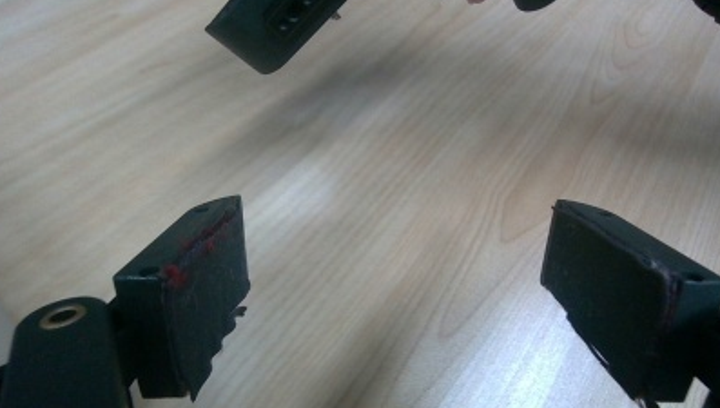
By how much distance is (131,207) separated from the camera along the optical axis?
0.189 metres

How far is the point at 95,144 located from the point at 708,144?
0.353 meters

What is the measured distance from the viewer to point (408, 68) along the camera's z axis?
0.840 ft

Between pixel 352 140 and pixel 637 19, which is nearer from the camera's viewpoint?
pixel 352 140

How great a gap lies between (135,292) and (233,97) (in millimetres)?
196

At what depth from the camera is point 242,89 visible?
9.26 inches

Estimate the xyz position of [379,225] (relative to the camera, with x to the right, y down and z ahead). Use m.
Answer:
(0.010, 0.011, 0.193)

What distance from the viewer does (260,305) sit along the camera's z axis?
168 mm

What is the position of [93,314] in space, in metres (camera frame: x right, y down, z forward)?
(-0.037, 0.015, 0.054)

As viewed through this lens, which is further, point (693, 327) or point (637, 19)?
point (637, 19)

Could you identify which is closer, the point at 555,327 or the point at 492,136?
the point at 555,327

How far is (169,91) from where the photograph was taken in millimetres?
231

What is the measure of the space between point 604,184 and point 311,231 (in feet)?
0.535

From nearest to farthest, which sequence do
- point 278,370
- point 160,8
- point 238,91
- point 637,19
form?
point 278,370, point 238,91, point 160,8, point 637,19

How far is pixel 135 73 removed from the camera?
0.237 meters

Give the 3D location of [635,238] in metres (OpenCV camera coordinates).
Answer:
(0.055, 0.007, 0.078)

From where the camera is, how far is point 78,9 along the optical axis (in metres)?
0.264

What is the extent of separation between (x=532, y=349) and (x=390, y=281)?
2.60 inches

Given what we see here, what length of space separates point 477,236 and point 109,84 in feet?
0.741

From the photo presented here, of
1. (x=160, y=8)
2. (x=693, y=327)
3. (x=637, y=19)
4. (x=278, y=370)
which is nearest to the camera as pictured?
(x=693, y=327)

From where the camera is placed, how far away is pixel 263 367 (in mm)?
155

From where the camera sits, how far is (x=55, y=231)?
7.06 inches

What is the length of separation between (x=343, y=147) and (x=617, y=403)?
17.0cm
